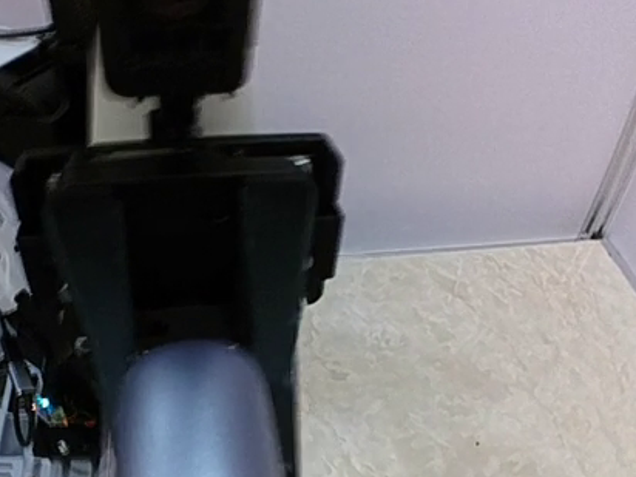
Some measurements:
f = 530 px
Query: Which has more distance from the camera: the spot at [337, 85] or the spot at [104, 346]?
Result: The spot at [337, 85].
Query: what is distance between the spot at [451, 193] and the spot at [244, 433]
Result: 0.675 meters.
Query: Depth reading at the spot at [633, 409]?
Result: 0.528 meters.
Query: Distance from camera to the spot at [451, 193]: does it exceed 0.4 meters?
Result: Yes.
